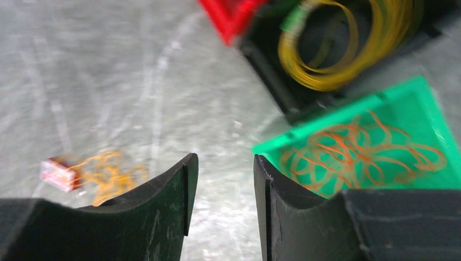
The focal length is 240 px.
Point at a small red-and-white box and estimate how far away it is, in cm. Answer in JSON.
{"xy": [58, 175], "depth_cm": 41.5}
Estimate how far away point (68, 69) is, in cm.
40.6
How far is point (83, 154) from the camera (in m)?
0.42
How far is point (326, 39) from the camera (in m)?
0.28
